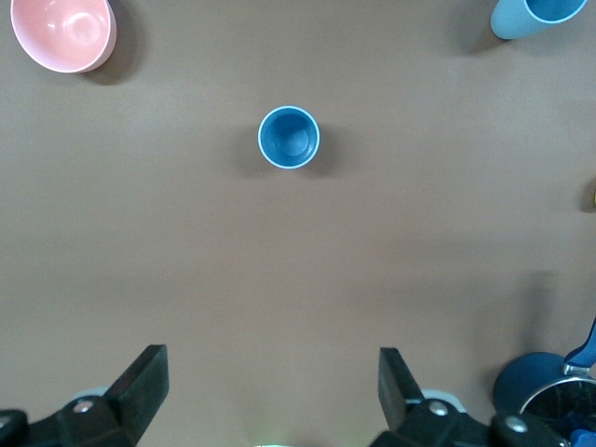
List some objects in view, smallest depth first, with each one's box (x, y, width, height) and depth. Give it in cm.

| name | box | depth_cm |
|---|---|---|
| pink bowl | [11, 0, 105, 73] | 52.5 |
| blue cup | [258, 105, 62, 64] | 55.9 |

